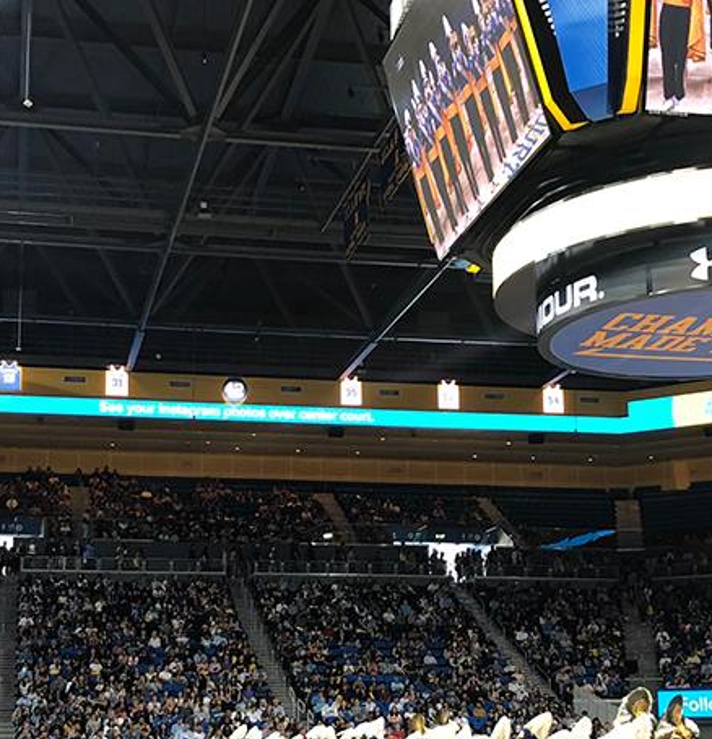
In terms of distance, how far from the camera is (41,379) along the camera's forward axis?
3819cm

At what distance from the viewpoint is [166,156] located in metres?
26.1

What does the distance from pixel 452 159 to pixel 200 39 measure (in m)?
8.01

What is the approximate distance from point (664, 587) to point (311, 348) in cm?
1302

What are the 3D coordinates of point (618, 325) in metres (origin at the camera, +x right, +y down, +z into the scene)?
(2.79, -0.47, 14.47)

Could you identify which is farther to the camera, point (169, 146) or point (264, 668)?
point (264, 668)

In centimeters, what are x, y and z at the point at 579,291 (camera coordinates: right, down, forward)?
(227, -79, 1386)

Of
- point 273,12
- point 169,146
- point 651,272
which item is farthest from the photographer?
point 169,146

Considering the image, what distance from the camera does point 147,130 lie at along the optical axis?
64.7 feet

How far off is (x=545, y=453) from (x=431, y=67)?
30931mm

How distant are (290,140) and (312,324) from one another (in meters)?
16.2

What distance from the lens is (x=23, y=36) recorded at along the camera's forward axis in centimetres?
1917

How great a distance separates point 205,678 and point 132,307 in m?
10.00

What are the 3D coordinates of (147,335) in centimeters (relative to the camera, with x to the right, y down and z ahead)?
(-572, -91, 3793)

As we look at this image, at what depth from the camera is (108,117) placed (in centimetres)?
1969

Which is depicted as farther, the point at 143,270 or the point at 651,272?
the point at 143,270

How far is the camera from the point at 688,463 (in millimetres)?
43785

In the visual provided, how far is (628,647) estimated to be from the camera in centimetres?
3919

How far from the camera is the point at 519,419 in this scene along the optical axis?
40667 millimetres

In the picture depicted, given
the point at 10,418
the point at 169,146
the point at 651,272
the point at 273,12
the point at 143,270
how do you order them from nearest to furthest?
the point at 651,272, the point at 273,12, the point at 169,146, the point at 143,270, the point at 10,418

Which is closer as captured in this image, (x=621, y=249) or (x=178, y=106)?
(x=621, y=249)

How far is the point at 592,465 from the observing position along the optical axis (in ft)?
148

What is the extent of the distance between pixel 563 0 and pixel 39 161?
606 inches
